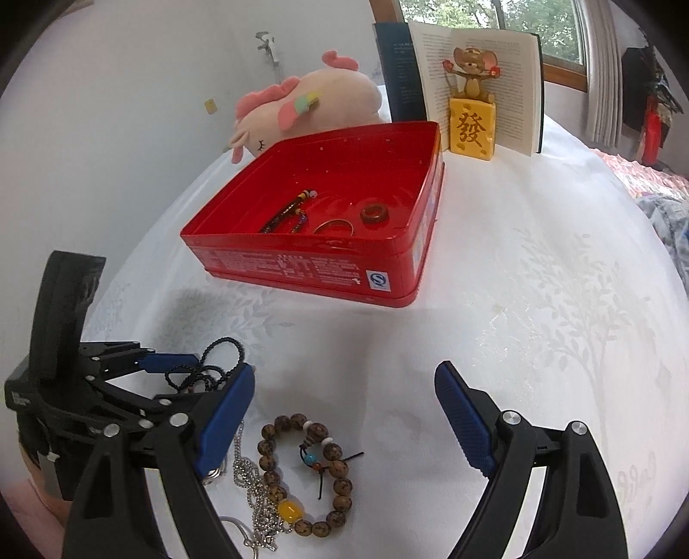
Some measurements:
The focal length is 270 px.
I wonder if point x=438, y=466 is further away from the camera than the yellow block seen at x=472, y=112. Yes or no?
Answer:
no
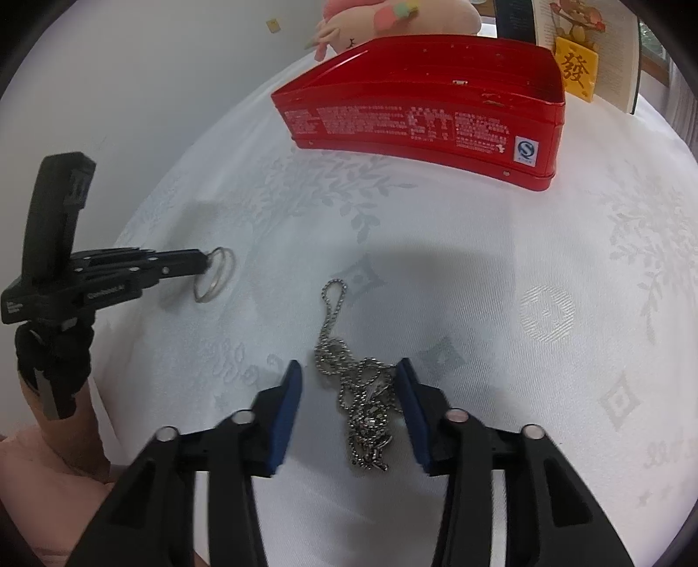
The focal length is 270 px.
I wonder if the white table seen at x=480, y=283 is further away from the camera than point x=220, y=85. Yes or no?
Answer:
no
